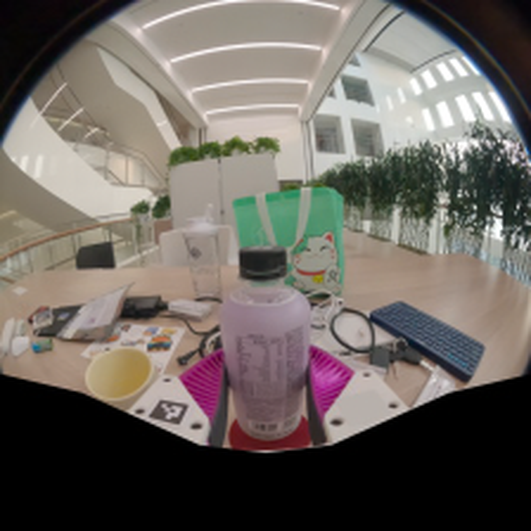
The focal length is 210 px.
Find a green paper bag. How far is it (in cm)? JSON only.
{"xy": [295, 238], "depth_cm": 44.3}
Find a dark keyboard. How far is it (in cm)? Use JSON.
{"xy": [427, 337], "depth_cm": 25.8}
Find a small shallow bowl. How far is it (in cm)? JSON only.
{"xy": [119, 370], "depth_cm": 17.7}
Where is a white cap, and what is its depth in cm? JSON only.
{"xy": [202, 226], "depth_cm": 47.2}
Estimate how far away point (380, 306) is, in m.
0.415
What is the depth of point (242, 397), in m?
0.106
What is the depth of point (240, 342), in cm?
9.6
